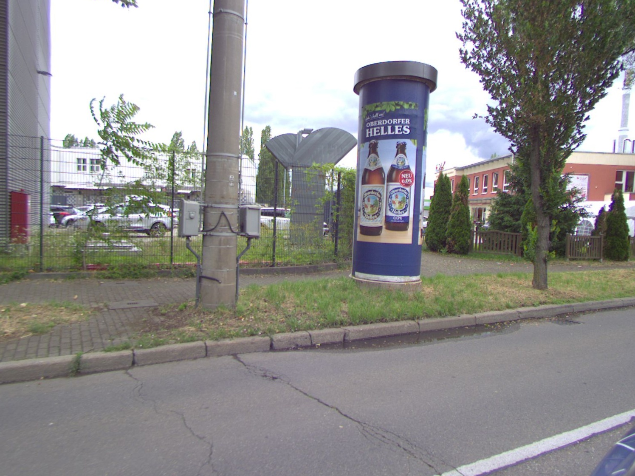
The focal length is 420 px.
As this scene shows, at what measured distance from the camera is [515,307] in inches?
305

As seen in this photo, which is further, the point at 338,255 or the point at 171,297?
the point at 338,255

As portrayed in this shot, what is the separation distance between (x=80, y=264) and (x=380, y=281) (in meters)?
5.93

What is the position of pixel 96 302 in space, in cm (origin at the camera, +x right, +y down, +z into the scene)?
(-347, 97, 644)

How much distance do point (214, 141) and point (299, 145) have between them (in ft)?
27.3

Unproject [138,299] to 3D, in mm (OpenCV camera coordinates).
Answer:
(-2925, 965, 6713)

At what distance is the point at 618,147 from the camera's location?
3811cm

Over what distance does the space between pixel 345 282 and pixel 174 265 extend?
395 cm

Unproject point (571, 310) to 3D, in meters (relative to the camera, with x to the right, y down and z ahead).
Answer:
(4.87, 1.33, 8.44)

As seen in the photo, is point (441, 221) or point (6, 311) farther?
point (441, 221)

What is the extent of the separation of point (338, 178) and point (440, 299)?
17.5ft

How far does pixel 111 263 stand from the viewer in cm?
852

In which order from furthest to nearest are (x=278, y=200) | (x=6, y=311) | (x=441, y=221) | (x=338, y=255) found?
(x=441, y=221) > (x=338, y=255) > (x=278, y=200) > (x=6, y=311)

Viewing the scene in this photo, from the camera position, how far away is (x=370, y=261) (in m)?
8.11

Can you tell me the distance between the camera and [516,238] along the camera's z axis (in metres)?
17.7

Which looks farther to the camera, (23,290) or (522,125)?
(522,125)

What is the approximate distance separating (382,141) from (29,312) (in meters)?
6.25

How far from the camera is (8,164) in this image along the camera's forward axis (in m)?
9.90

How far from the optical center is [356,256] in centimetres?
840

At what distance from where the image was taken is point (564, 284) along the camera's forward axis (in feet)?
33.5

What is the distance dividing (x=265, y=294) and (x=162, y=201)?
12.1ft

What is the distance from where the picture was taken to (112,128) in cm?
850

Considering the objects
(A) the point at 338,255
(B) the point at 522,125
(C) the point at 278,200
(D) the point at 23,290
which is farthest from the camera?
(A) the point at 338,255
